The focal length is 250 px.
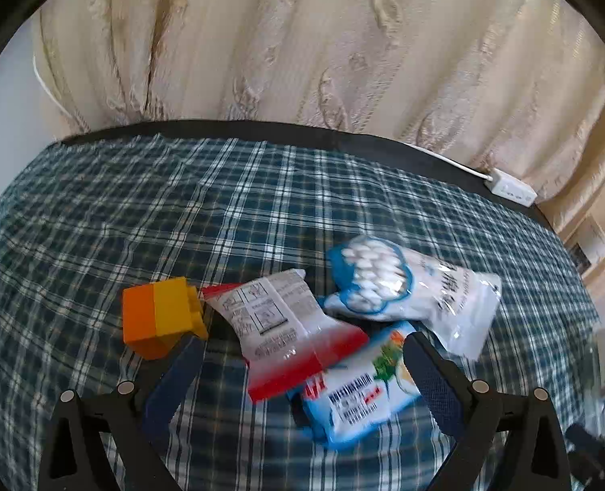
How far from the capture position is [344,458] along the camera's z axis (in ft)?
0.31

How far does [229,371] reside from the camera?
0.12 m

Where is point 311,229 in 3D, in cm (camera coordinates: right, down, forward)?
(0.8, -1.3, 20.6)

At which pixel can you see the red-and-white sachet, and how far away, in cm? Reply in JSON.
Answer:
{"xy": [291, 334], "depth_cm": 11.1}

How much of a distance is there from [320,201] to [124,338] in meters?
0.20

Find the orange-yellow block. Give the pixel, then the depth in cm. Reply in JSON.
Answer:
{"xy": [158, 318], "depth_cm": 10.4}

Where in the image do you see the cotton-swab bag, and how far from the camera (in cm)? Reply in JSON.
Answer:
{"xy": [407, 294], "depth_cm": 13.0}

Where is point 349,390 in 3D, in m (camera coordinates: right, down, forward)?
(0.023, 0.070, 0.105)

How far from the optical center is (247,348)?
0.11m

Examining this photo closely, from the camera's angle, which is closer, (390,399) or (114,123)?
(390,399)

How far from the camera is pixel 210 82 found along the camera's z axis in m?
0.28

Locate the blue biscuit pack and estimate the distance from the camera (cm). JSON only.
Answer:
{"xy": [359, 394], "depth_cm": 10.4}

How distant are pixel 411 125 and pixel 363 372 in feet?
1.23

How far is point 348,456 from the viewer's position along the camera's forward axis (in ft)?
0.31

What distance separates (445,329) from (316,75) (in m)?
0.34

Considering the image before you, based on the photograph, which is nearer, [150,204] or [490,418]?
[490,418]

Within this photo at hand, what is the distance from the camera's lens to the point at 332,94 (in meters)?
0.31

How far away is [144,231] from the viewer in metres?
0.18

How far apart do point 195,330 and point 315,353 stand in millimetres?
61

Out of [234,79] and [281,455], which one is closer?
[281,455]

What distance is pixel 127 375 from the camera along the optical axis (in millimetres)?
103

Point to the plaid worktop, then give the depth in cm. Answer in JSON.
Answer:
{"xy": [262, 205], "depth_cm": 21.7}
